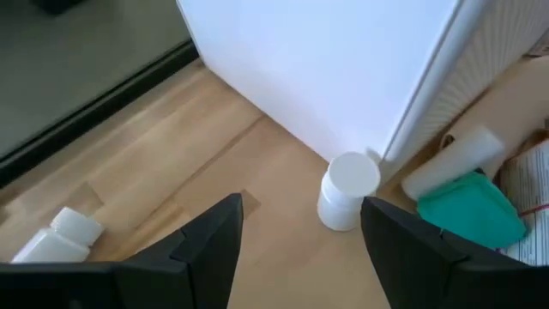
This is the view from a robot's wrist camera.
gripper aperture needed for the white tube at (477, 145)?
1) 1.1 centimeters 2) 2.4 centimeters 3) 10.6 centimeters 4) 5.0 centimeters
2
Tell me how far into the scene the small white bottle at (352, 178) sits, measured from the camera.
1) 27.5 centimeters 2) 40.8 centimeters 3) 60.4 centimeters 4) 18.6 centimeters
4
